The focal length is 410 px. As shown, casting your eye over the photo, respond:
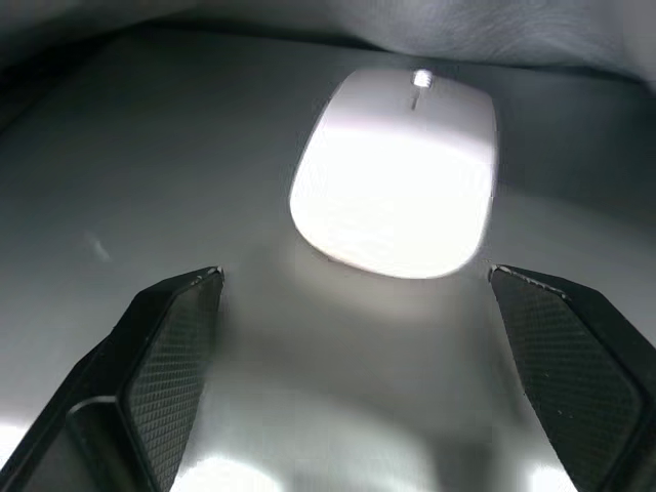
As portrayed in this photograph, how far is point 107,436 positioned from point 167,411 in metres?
0.01

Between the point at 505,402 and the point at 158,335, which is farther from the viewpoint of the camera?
the point at 505,402

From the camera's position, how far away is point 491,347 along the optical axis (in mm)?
98

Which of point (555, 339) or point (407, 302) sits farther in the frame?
point (407, 302)

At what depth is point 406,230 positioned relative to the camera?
0.10 meters

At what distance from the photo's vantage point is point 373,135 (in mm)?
112

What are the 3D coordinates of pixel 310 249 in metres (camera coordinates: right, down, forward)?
(-0.005, 0.001, 0.115)

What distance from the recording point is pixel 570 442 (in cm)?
6.8

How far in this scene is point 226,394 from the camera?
3.60 inches

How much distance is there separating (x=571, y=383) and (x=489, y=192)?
5.5 cm

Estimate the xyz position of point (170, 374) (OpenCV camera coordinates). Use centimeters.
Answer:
(-2.7, 2.2, 6.9)

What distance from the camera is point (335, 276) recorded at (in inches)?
4.37

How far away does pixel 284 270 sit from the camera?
4.35 inches

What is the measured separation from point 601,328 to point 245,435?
0.07 metres

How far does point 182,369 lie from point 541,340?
6.9cm

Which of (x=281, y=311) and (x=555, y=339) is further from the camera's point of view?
(x=281, y=311)

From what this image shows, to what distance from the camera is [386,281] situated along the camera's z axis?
4.37 inches

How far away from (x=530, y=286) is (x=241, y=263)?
7.1 centimetres

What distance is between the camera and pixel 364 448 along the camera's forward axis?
85mm

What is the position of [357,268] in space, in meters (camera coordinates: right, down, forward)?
(0.008, 0.006, 0.107)

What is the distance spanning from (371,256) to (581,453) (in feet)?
0.19
